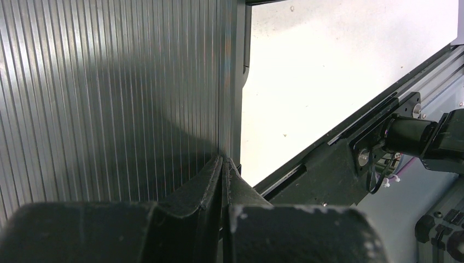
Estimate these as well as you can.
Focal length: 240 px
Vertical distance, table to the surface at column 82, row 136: 9 cm.
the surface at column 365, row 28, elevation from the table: 0 cm.
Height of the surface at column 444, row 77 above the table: 0 cm.
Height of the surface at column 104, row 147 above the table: 9 cm.
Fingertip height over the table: 10 cm.
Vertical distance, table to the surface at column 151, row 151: 9 cm.
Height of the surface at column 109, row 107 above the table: 9 cm.
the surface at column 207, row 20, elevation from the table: 9 cm.
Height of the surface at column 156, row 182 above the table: 9 cm.
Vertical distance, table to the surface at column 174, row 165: 9 cm.
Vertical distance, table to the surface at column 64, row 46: 9 cm.
